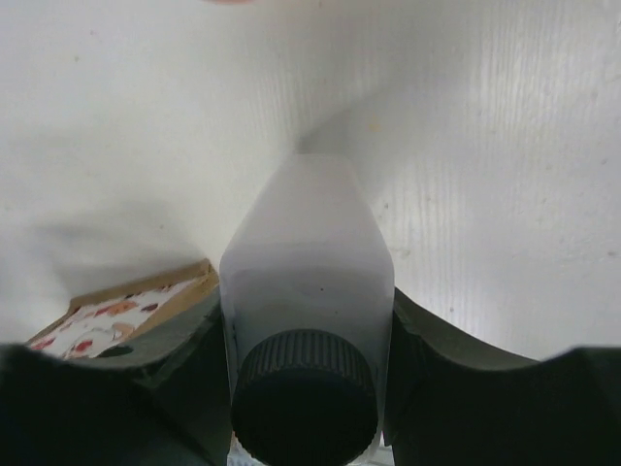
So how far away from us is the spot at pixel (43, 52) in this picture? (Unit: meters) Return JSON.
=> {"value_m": 0.291}
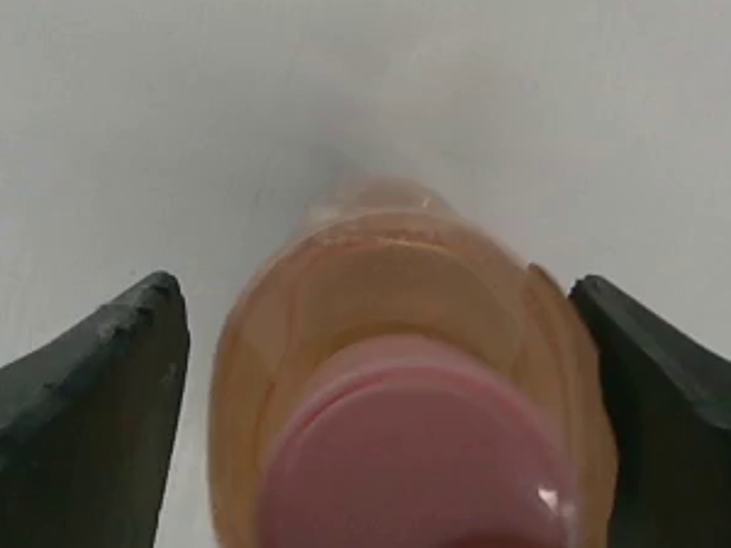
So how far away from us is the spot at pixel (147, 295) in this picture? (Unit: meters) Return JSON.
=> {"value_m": 0.136}
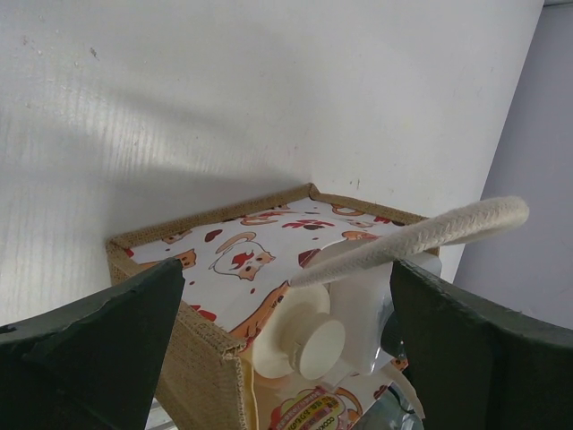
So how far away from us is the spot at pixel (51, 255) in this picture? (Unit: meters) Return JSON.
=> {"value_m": 0.232}
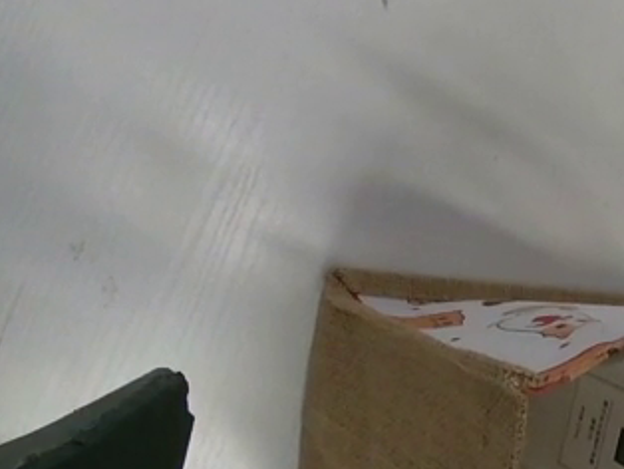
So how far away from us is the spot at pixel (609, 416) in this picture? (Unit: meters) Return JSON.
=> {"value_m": 0.319}
